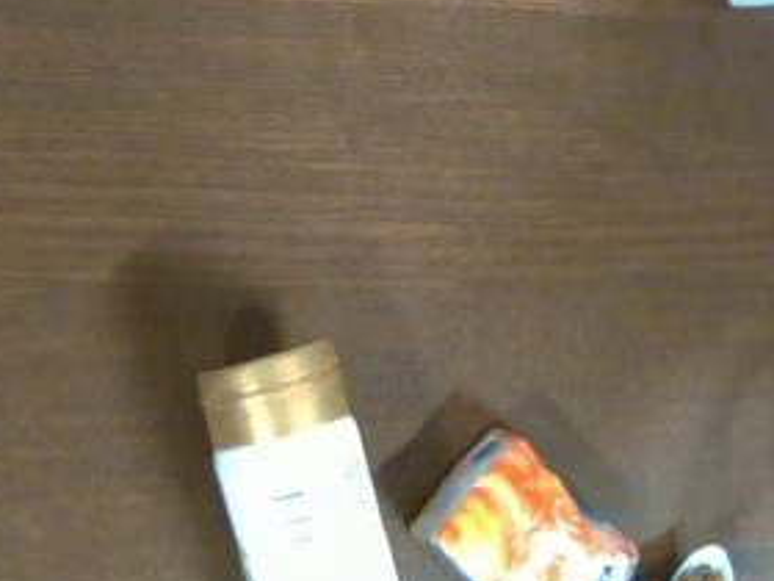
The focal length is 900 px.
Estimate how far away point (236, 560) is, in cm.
32.9
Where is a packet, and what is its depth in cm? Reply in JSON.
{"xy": [545, 560], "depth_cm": 32.5}
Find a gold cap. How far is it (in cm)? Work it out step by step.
Pixel: (275, 394)
Edge pixels: (205, 416), (341, 377)
Size in pixels = √((341 − 205)² + (416 − 377)²) = 141 px
Physical size ≈ 4.5 cm
Depth = focal length × physical size / size in pixels = 900 × 4.5 / 141 = 28.7 cm
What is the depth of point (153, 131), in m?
0.318
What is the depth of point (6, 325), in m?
0.308
